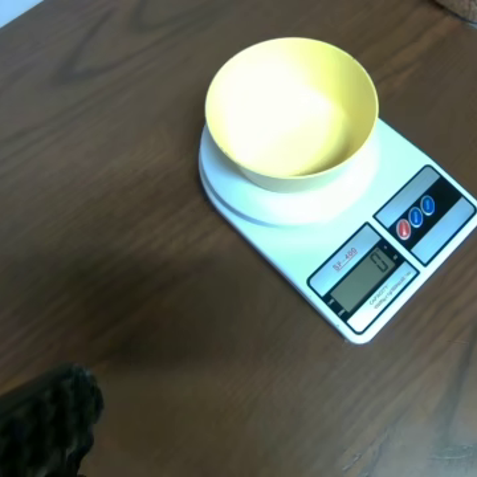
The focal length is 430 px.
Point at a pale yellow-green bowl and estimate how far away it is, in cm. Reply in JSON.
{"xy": [292, 101], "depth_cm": 33.6}
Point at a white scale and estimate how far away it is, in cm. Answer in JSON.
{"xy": [357, 237], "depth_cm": 32.5}
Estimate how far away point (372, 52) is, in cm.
42.1
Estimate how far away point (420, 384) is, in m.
0.305
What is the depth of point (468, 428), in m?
0.294
